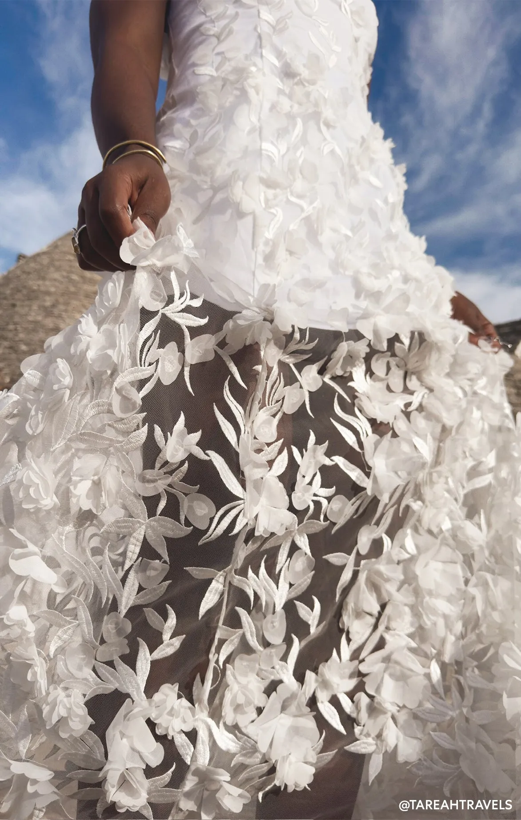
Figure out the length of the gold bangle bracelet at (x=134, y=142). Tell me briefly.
5.9 centimetres end to end.
